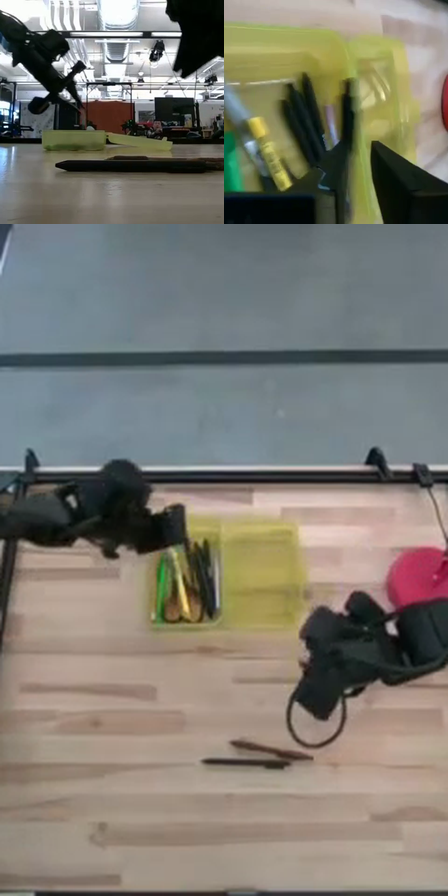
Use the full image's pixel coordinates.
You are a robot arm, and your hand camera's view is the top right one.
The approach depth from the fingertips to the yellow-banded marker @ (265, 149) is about 0.037m.
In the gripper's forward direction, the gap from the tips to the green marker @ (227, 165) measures 0.026m.
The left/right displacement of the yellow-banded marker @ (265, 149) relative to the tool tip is 0.068m left.
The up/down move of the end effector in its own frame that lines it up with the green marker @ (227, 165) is 0.028m down.
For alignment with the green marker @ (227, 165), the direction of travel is left.
